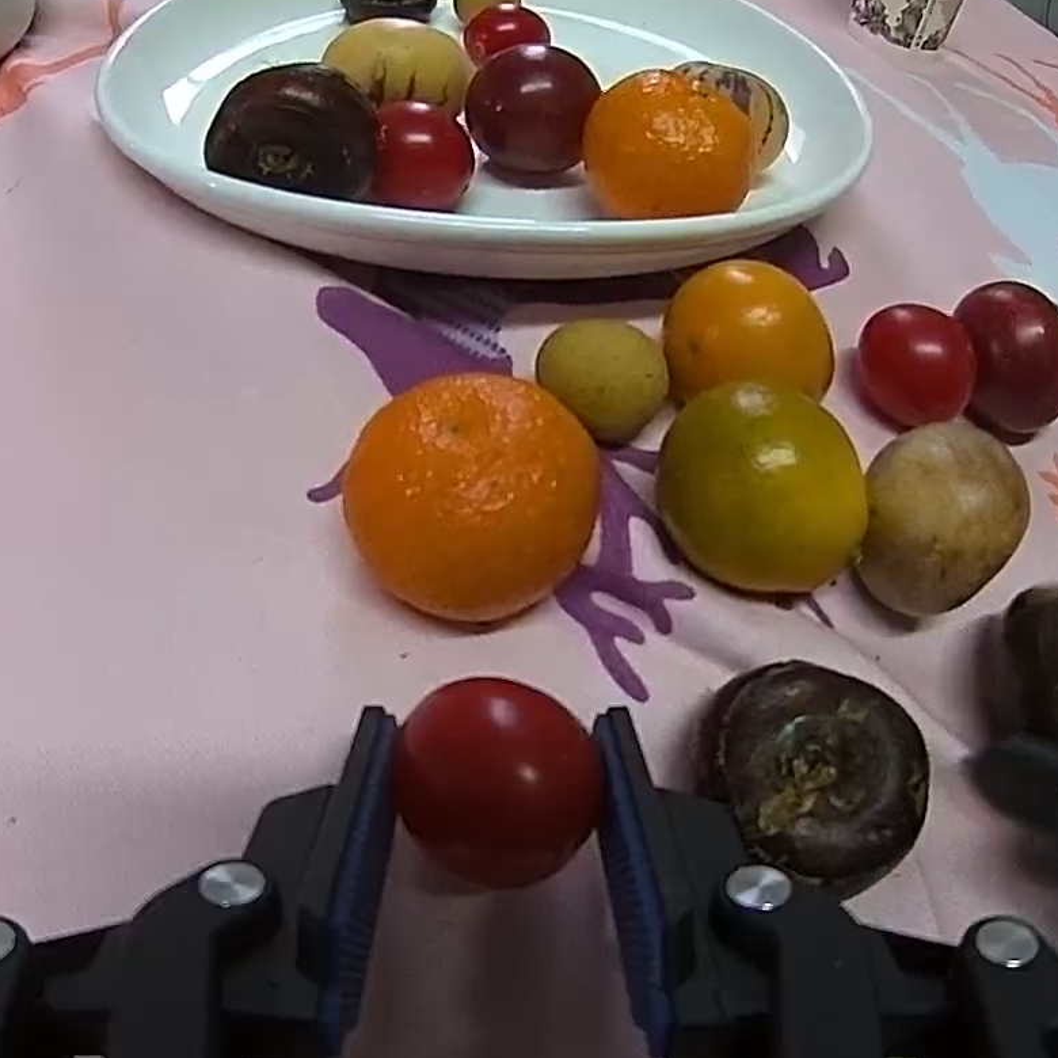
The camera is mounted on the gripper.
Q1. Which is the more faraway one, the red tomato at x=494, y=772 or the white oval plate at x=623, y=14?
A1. The white oval plate is deeper.

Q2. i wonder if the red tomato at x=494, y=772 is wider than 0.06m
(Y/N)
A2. N.

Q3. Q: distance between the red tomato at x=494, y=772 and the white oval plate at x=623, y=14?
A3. Straight line: 32.8cm.

